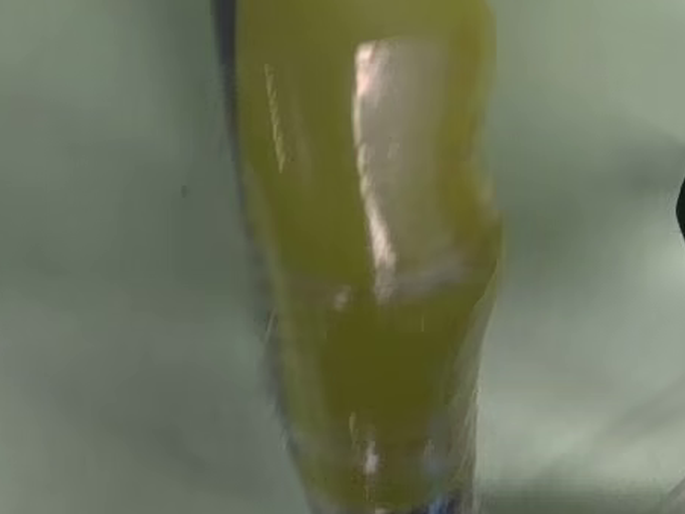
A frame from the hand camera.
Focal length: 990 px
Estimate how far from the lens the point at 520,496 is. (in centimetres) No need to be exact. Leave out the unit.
16
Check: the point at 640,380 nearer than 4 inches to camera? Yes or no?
no
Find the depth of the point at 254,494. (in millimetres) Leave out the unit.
155
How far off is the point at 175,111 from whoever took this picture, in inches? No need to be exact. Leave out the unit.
5
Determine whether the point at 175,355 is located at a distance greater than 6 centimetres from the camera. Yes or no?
yes
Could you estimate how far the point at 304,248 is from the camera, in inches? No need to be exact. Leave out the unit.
4
